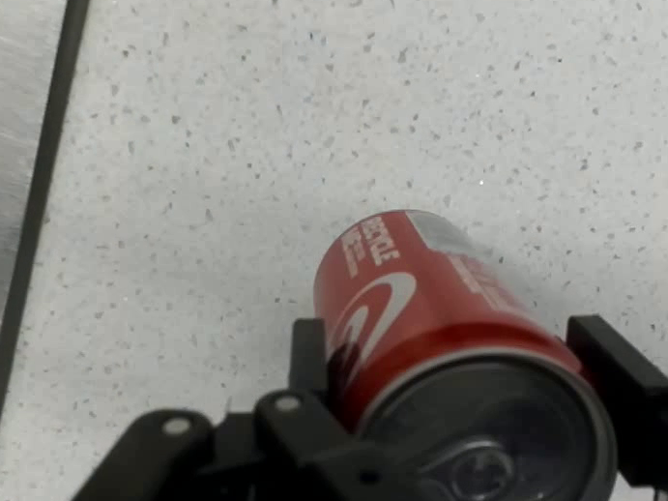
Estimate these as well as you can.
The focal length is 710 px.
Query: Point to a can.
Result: column 438, row 302
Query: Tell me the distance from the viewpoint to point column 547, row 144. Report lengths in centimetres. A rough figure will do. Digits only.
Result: 26
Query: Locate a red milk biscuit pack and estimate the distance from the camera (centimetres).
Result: can't see any red milk biscuit pack
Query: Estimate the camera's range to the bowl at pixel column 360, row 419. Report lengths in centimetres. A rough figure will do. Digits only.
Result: no bowl in view
